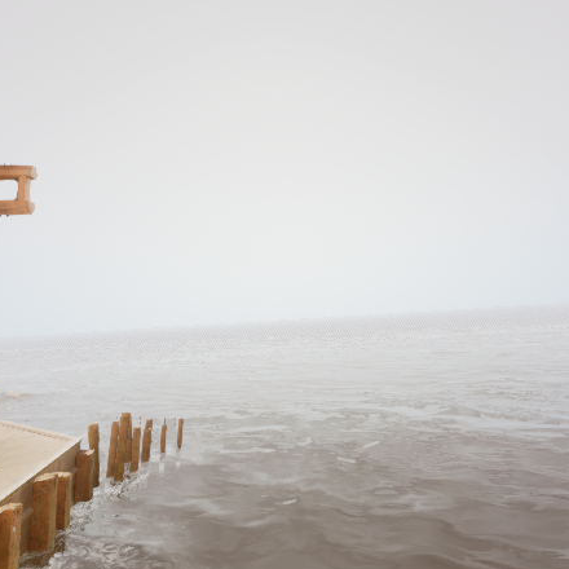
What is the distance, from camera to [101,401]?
35.0 meters

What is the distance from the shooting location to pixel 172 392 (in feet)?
121

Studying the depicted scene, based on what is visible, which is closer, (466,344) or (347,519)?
(347,519)

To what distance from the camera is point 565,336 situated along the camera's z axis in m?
65.4

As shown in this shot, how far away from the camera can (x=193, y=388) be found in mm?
38414

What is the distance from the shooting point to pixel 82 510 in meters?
12.7

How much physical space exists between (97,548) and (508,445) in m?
15.0

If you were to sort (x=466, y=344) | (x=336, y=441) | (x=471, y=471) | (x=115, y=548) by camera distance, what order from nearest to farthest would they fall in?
(x=115, y=548)
(x=471, y=471)
(x=336, y=441)
(x=466, y=344)

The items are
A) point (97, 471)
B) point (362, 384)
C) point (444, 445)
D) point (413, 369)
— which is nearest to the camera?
point (97, 471)

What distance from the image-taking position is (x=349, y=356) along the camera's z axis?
189ft

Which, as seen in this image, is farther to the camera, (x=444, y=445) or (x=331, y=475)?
(x=444, y=445)

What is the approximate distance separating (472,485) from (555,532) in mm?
3141

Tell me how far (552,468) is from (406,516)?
6272mm

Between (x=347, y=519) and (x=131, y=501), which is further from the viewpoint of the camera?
(x=131, y=501)

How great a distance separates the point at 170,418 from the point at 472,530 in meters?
19.8

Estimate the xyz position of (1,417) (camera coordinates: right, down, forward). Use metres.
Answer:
(-19.56, 9.02, 31.16)

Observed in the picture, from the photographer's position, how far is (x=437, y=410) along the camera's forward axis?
78.4 feet

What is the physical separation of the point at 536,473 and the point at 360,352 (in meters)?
48.3

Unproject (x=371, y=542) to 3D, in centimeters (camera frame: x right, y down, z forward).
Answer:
(223, 634, 1105)

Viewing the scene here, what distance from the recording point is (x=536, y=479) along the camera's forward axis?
45.6 feet

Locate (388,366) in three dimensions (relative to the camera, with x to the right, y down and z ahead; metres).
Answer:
(11.06, 8.41, 44.15)

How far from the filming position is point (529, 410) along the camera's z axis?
2239cm

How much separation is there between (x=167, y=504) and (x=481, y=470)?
1062 cm
